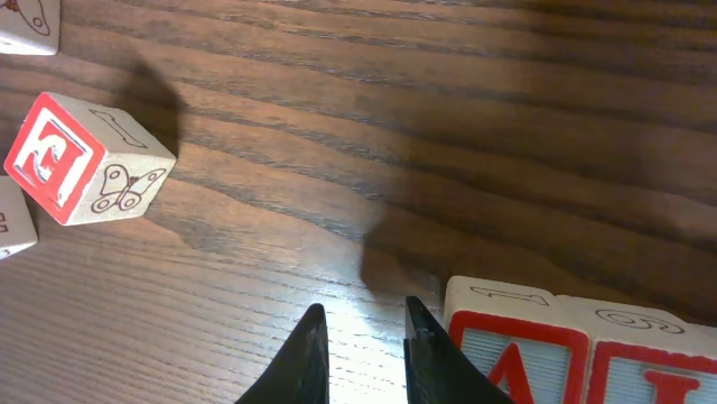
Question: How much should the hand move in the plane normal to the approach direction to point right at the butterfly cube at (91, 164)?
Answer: left: 76 millimetres, then up: 37 millimetres

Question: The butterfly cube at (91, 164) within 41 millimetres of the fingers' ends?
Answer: no

